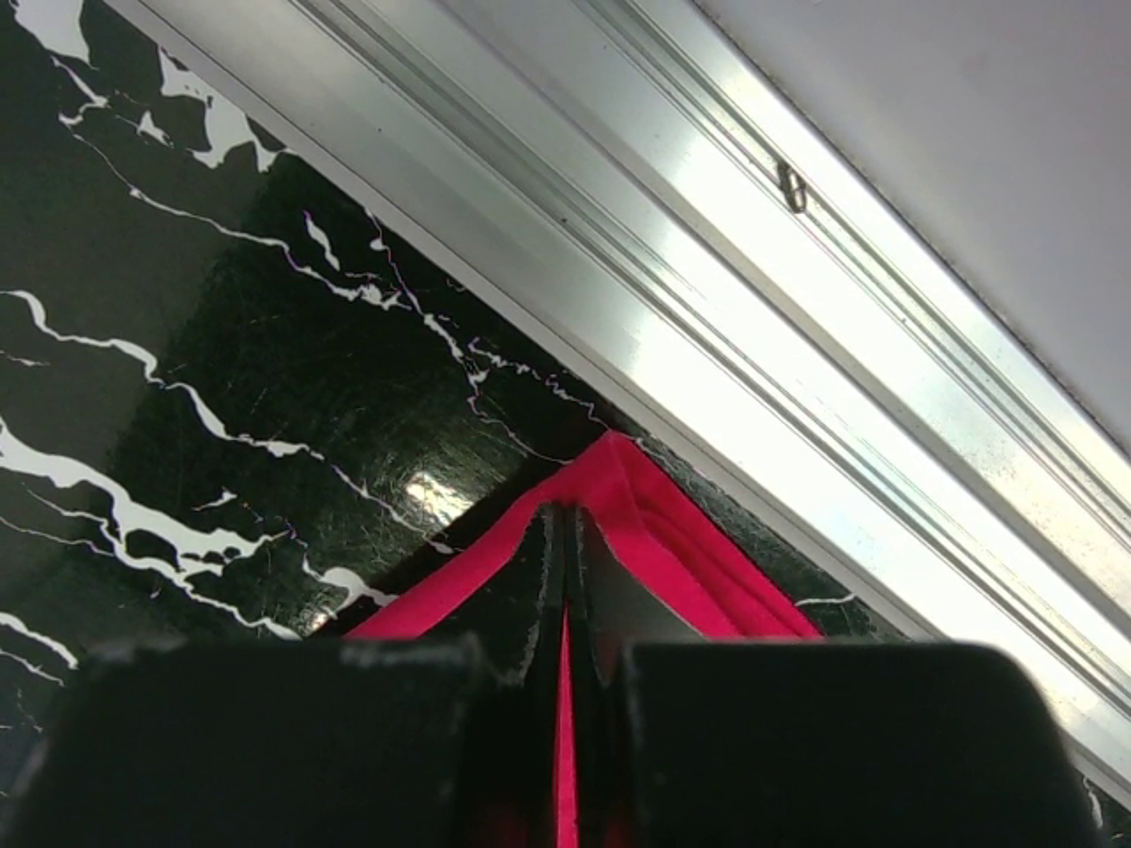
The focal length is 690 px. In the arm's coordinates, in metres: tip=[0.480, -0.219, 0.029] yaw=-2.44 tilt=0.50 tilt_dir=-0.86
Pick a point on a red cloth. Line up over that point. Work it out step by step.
Red cloth: pixel (658, 530)
Going straight down, the gripper lands at: (565, 494)
Offset right in the picture ≈ 0.022 m
Offset up in the picture ≈ -0.008 m
Picture right, in the arm's axes = (cos(yaw), sin(yaw)) = (cos(-2.44), sin(-2.44)) = (-0.764, -0.645)
Picture up, in the arm's axes = (-sin(yaw), cos(yaw)) = (0.645, -0.764)
Move = offset right × picture right + offset up × picture up = 0.022 × (-0.764, -0.645) + (-0.008) × (0.645, -0.764) = (-0.022, -0.008) m
New position = tip + move = (0.480, -0.219) + (-0.022, -0.008) = (0.458, -0.227) m
Distance to move = √((-0.022)² + (-0.008)²) = 0.023 m
Lined up before moving (within 0.02 m)? 0.023 ≥ 0.02, so no
